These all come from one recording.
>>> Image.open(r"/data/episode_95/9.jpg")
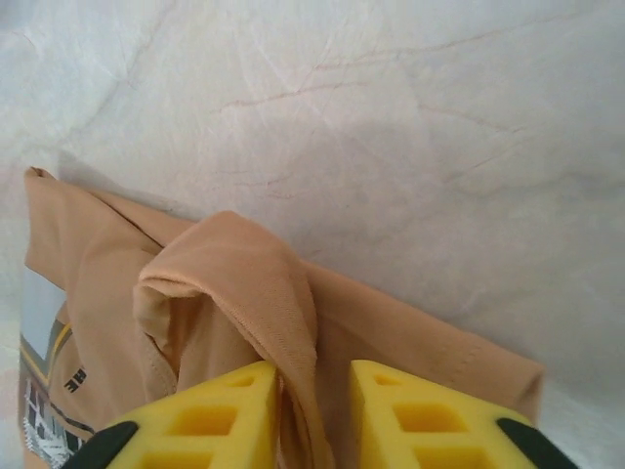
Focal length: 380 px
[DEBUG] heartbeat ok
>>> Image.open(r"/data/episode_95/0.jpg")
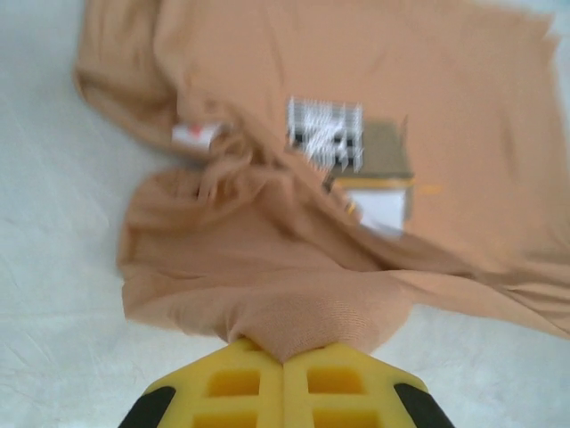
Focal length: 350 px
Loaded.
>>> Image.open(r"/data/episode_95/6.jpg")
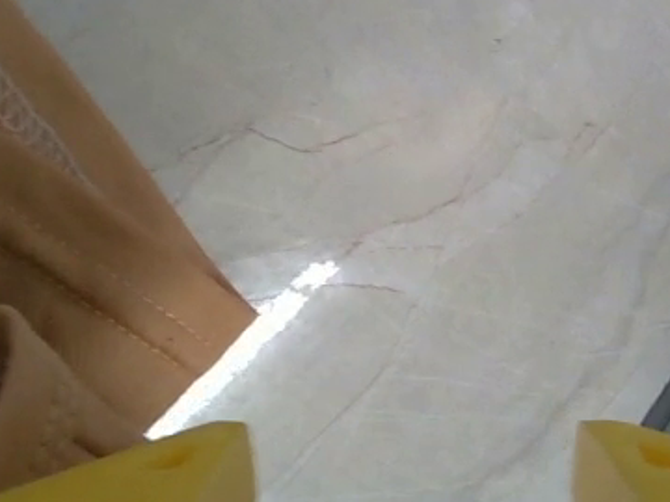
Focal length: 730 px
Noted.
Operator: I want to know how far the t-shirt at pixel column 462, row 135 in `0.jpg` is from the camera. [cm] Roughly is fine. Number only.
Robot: 38
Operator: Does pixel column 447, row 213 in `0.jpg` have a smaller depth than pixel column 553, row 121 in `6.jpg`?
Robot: no
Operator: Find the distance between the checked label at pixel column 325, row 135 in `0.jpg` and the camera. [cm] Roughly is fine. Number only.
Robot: 30
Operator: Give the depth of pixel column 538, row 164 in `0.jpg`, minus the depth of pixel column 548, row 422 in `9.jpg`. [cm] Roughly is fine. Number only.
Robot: 34
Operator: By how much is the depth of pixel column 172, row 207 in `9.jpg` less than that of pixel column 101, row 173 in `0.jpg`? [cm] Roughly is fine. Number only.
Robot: 4
